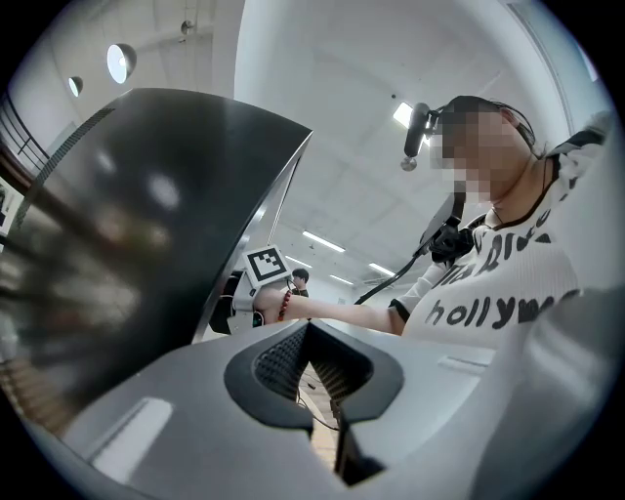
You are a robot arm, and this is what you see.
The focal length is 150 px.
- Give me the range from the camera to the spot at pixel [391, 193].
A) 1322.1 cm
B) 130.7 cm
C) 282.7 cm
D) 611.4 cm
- C) 282.7 cm
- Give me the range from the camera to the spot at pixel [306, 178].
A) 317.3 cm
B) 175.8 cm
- A) 317.3 cm
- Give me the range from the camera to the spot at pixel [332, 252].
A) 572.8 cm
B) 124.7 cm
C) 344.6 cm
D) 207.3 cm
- A) 572.8 cm
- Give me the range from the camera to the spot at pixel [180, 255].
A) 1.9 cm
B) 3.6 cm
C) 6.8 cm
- C) 6.8 cm
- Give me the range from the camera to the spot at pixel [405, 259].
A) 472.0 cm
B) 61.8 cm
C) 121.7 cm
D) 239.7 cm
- A) 472.0 cm
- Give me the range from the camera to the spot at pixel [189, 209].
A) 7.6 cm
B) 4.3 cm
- A) 7.6 cm
